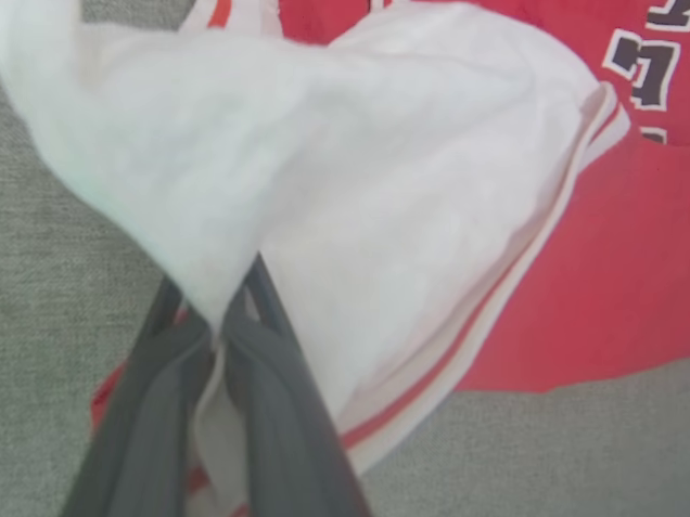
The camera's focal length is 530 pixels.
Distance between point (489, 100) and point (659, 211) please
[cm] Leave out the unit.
8.7
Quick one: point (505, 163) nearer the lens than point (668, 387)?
Yep.
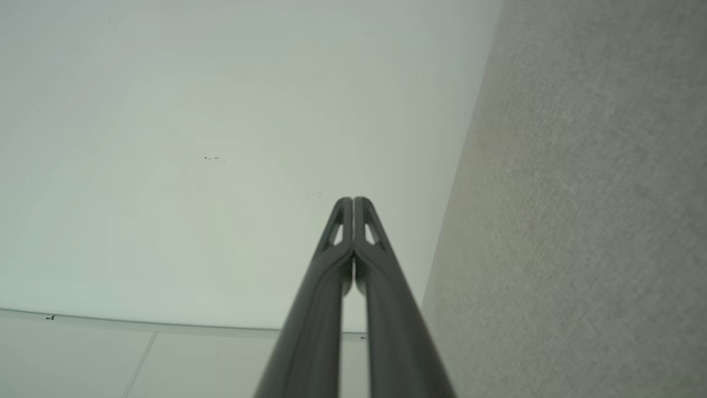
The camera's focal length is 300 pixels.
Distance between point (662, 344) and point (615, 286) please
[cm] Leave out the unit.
3.3
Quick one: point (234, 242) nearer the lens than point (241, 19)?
Nope.
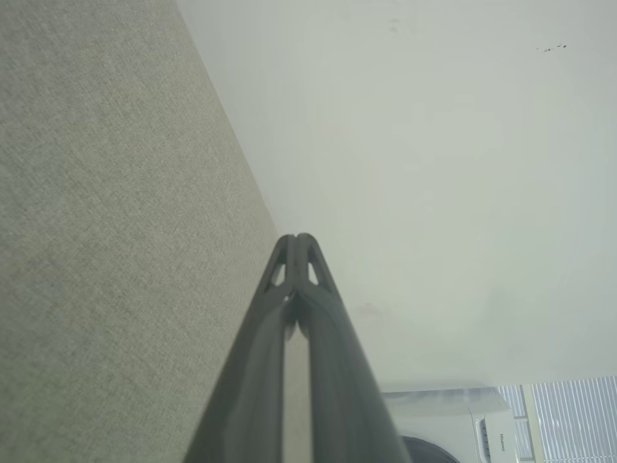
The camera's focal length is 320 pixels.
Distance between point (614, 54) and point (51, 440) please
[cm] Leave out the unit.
81.4
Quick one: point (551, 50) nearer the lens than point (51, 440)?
Nope.
